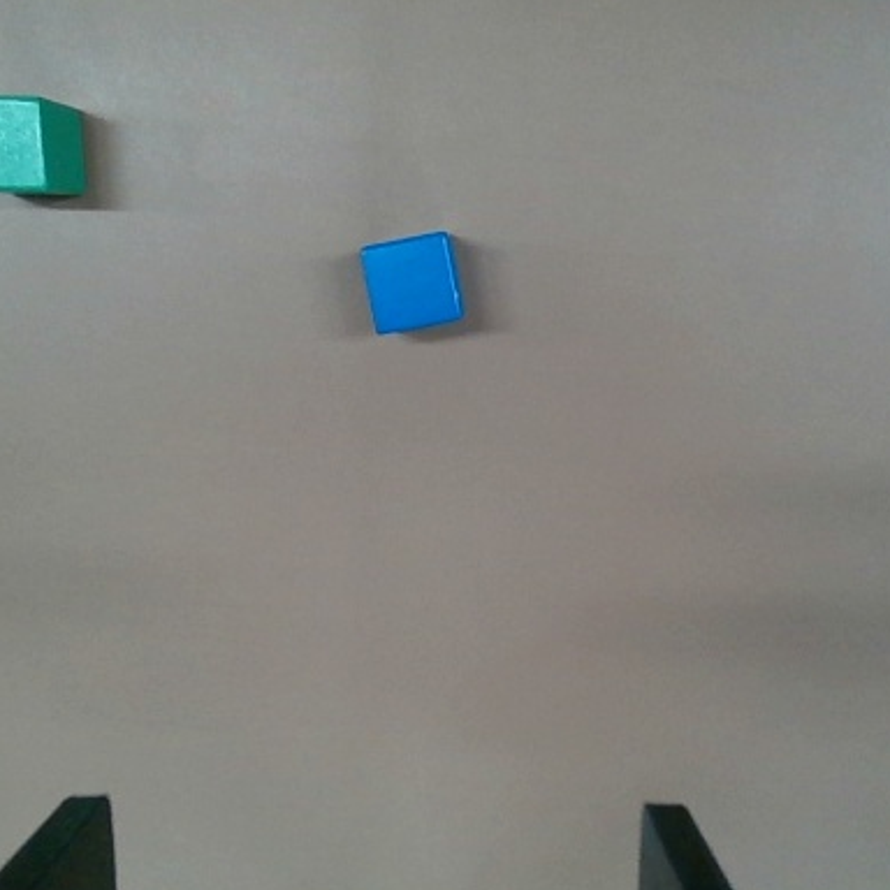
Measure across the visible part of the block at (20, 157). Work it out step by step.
Actual size: about 5.1 cm
Edges: (20, 96), (20, 193)
Size in pixels = 193 - 96 = 97 px
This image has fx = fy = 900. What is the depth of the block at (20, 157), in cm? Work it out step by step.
Distance = focal length * actual size / size in pixels = 900 * 5.1 / 97 = 47.3 cm
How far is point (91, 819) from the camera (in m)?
0.140
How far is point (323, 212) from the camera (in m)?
0.540
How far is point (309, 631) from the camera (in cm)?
61.4
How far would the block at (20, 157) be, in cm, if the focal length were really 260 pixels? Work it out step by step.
Distance = focal length * actual size / size in pixels = 260 * 5.1 / 97 = 13.7 cm
